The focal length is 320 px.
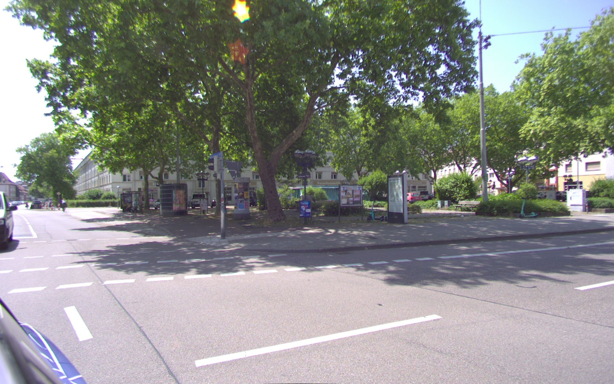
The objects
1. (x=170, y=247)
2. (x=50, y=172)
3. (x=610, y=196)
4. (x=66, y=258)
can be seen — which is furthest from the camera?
(x=50, y=172)

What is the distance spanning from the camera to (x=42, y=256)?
884 centimetres

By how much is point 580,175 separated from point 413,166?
37.9m

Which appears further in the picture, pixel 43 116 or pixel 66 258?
pixel 43 116

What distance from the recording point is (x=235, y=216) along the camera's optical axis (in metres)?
21.3

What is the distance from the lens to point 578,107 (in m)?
44.1

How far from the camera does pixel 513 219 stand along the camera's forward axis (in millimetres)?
17275

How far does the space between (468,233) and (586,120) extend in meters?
37.4

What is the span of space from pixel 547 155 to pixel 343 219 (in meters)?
38.2

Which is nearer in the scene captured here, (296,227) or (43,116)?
(296,227)

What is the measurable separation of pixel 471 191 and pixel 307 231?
18.4 m

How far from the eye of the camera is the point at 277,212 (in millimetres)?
18041

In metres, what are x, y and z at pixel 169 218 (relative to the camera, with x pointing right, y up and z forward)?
(-11.01, -2.23, 26.37)

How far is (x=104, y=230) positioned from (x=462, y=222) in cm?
1965

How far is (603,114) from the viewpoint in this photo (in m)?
31.9

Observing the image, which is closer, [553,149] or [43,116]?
[43,116]

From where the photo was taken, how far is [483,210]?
20.6 m

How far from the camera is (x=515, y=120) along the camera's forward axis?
155ft

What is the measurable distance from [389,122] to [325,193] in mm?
15552

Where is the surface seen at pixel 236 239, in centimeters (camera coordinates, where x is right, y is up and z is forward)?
(-259, -184, 1252)

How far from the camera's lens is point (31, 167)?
6969cm

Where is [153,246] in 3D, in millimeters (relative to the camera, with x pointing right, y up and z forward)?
(-5182, -1896, 11100)

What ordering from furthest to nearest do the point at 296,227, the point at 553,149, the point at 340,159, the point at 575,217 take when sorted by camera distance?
1. the point at 340,159
2. the point at 553,149
3. the point at 575,217
4. the point at 296,227
